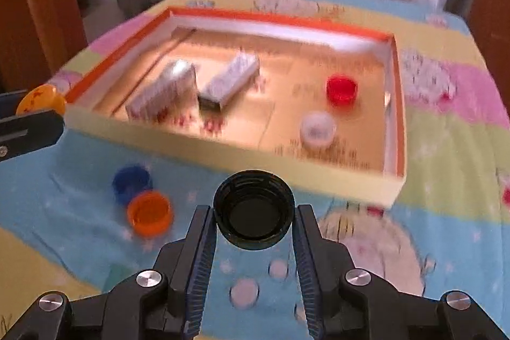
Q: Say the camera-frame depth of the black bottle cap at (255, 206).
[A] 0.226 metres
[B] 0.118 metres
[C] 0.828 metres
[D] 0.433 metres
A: B
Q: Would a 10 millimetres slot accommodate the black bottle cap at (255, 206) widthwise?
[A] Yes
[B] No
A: B
